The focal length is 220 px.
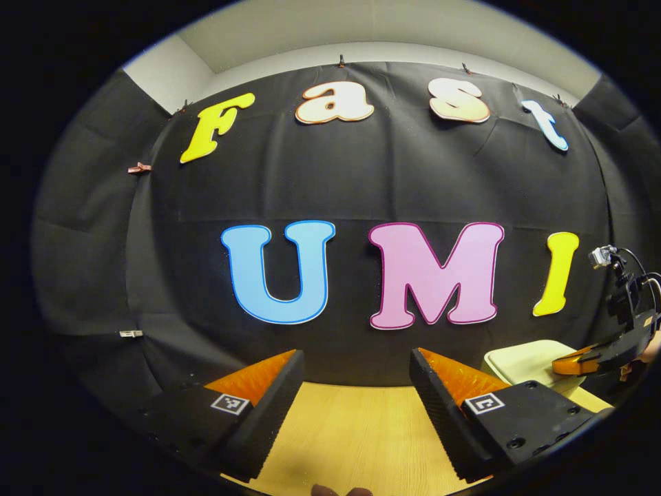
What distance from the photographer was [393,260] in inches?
19.07

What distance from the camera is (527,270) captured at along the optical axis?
387 millimetres

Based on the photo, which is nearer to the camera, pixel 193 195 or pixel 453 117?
pixel 453 117

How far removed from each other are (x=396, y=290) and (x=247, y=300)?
38.9 centimetres

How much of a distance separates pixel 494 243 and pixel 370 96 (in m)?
0.600

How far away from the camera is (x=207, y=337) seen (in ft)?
2.007

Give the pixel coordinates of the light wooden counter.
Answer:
(352, 433)

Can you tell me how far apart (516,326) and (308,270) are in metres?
0.578

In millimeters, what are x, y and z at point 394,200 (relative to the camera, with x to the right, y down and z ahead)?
(150, -128, 493)

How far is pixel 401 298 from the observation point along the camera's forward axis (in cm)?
48.5

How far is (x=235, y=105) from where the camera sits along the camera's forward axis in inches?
24.56

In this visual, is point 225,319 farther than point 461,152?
Yes

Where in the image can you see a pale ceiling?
(386,27)

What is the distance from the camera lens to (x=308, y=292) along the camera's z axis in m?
0.524

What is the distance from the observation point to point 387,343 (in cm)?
51.4

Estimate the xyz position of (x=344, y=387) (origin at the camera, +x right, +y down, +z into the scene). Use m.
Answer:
(0.035, 0.551, 0.627)

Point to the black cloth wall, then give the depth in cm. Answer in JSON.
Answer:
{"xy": [394, 179], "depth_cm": 49.6}

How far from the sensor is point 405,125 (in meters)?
0.495

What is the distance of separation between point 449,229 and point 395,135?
0.315 metres

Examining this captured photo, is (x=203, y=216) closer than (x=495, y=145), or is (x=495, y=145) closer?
(x=495, y=145)

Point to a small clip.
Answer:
(130, 334)
